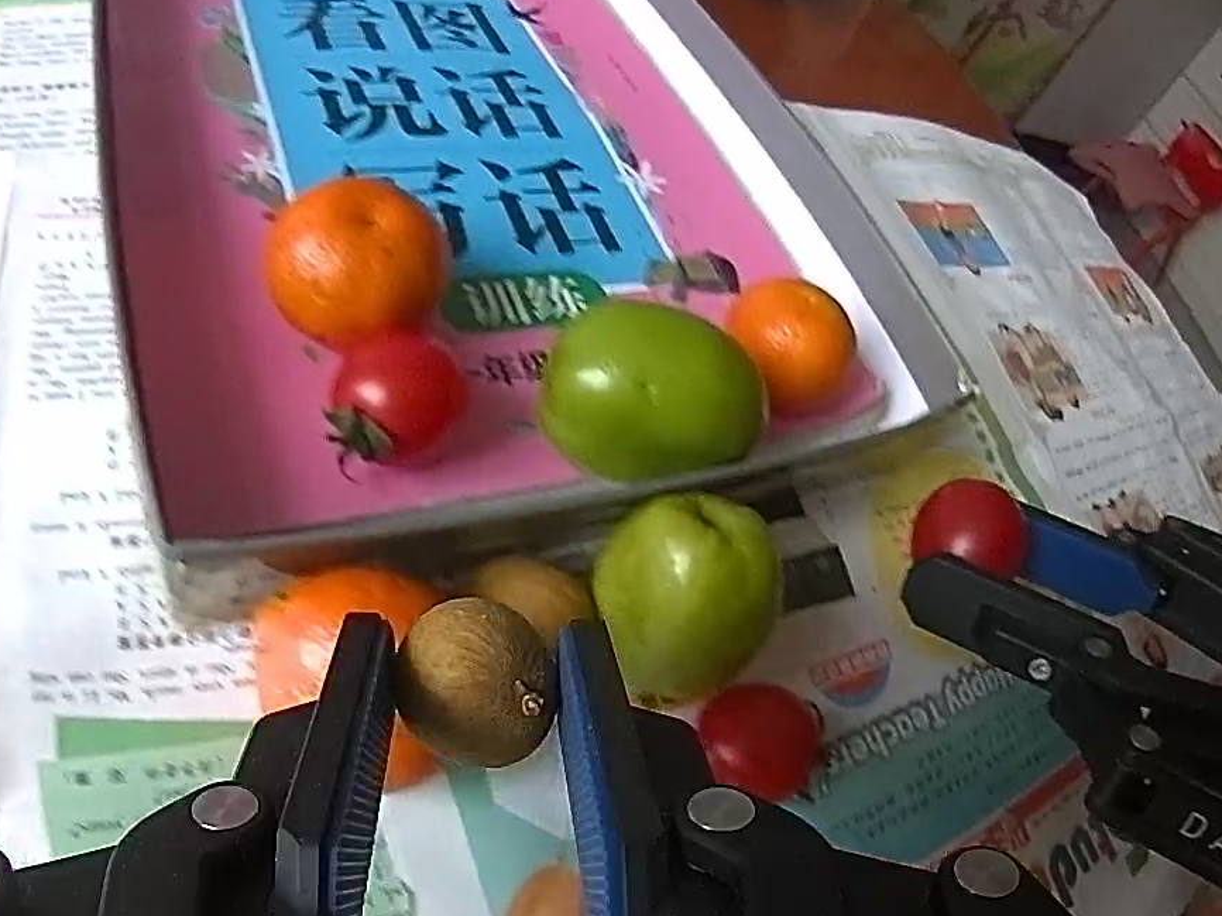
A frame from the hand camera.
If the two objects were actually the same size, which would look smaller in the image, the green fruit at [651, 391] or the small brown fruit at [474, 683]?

the green fruit

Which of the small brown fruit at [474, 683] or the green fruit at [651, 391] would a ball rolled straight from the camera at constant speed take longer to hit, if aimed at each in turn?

the green fruit

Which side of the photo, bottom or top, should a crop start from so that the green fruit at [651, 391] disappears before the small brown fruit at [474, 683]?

top

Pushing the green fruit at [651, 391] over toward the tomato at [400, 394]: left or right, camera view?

left

